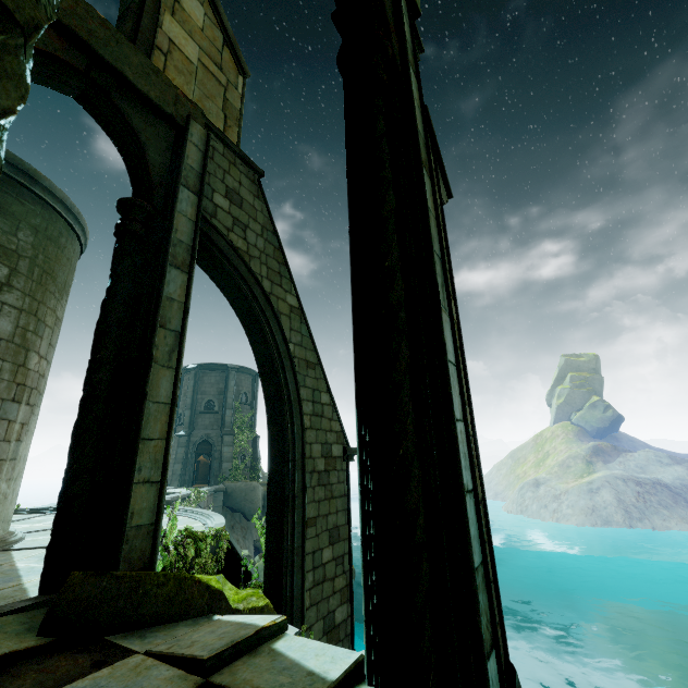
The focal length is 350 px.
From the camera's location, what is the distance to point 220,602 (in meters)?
3.58

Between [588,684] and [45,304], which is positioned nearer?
[45,304]

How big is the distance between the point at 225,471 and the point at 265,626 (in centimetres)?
2678

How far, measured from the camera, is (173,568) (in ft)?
16.5

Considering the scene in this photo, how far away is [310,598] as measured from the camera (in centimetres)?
666

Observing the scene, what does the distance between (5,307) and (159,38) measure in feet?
19.9

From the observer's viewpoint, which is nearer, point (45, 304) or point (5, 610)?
point (5, 610)

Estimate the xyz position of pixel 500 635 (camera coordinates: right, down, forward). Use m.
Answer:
(1.23, 2.30, 2.75)

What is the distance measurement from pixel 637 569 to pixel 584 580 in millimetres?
3976

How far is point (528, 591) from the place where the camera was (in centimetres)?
2870

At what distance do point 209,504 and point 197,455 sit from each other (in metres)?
6.14

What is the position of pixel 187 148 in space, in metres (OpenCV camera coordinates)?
(-2.73, -3.40, 6.06)

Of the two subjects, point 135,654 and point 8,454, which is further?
point 8,454

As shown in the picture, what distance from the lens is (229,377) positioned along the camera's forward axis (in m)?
29.8

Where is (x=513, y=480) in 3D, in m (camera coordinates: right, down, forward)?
(28.77, 23.28, 59.32)

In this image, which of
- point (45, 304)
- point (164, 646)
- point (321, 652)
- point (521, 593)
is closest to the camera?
point (321, 652)

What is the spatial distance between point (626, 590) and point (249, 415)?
1291 inches

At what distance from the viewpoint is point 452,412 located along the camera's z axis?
97.8 inches

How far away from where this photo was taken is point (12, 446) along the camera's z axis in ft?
24.3

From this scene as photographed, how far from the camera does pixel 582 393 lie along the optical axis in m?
63.9

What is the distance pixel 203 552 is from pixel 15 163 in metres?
8.95

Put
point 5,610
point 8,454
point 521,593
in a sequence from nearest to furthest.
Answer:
1. point 5,610
2. point 8,454
3. point 521,593

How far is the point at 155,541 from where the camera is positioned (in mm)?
4349
